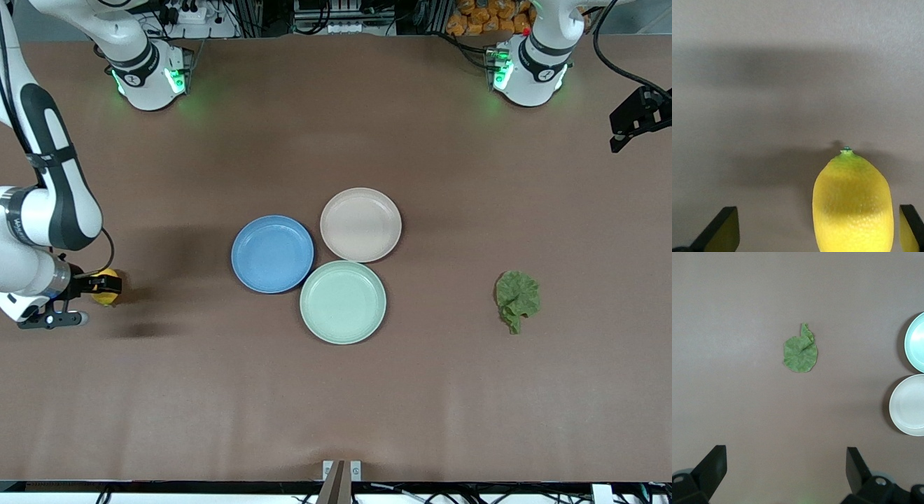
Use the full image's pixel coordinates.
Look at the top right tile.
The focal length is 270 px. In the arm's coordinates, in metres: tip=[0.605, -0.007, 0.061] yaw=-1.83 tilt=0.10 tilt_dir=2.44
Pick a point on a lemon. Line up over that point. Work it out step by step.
Lemon: at (853, 212)
Where the gripper would land: (822, 190)
Gap right in the image: about 0.021 m
Gap up in the image: about -0.009 m
Image right, in the arm's axes = (cos(yaw), sin(yaw)) = (cos(-1.83), sin(-1.83)) = (-0.256, -0.967)
Image up, in the arm's axes = (-sin(yaw), cos(yaw)) = (0.967, -0.256)
Move = gap right * image right + gap up * image up = 0.021 * (-0.256, -0.967) + (-0.009) * (0.967, -0.256) = (-0.014, -0.018) m
New position = tip + move = (0.605, -0.007) + (-0.014, -0.018) = (0.591, -0.025) m
Length of the move = sqrt((-0.014)^2 + (-0.018)^2) = 0.023 m
Lined up already (within 0.02 m)? 0.023 >= 0.02, so no
